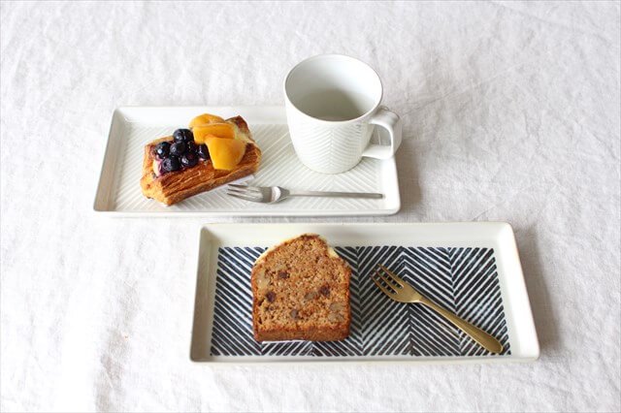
the slice of pound cake at pixel (301, 292), width
Use cm. Roughly is fine.
Answer: Approximately 8 centimeters.
What distance is the gold fork at pixel (414, 296) from the camera at, in cm? Roughly is fine.
Answer: Somewhere near 67 centimeters.
What size is the cake crust at pixel (195, 174) along its longest edge, in cm? Roughly is fine.
Answer: Approximately 10 centimeters.
how big is the silver fork at pixel (284, 193) lengthwise
Use cm. Roughly is fine.
Answer: It's 13 centimeters long.
Between the slice of pound cake at pixel (301, 292) and the white ceramic mug at pixel (337, 112), which is at greater depth?
Answer: The farther one is the white ceramic mug.
Find the true width of the white ceramic mug at pixel (337, 112). Use cm. Roughly is fine.
Answer: Close to 9 centimeters.
